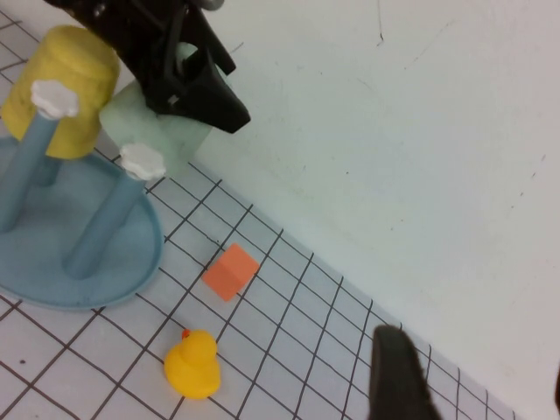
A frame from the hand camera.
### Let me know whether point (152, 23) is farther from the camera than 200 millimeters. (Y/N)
Y

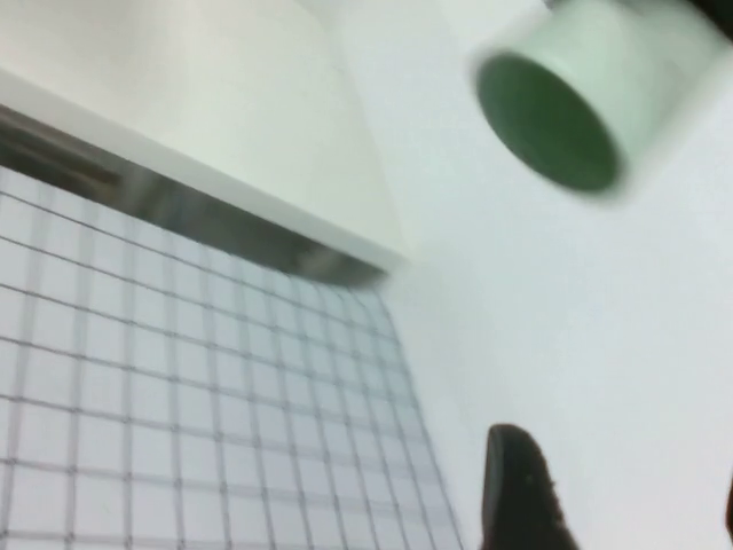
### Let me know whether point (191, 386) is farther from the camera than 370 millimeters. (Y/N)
Y

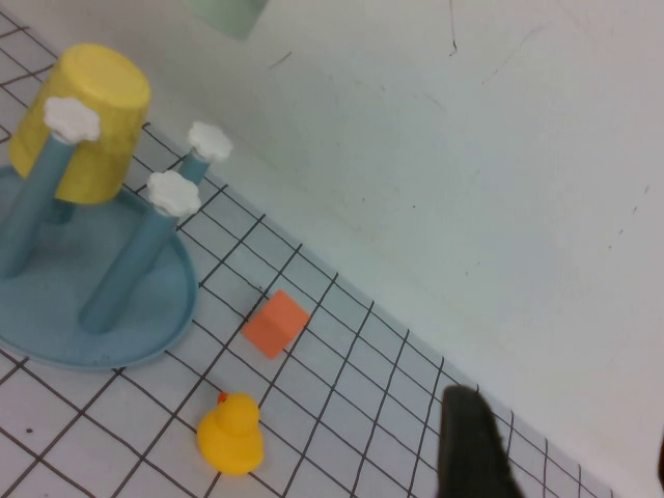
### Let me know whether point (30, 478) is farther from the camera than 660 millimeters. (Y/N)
N

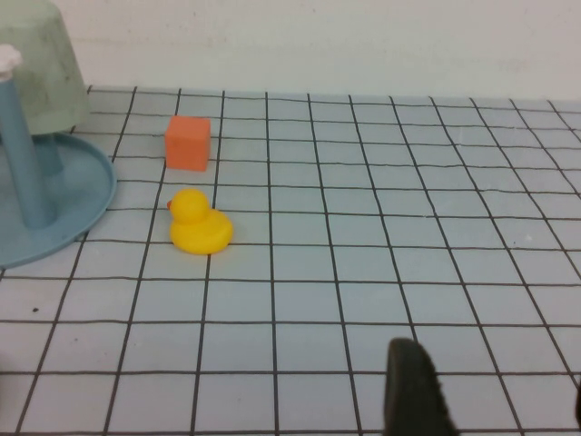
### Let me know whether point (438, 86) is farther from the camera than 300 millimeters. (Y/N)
Y

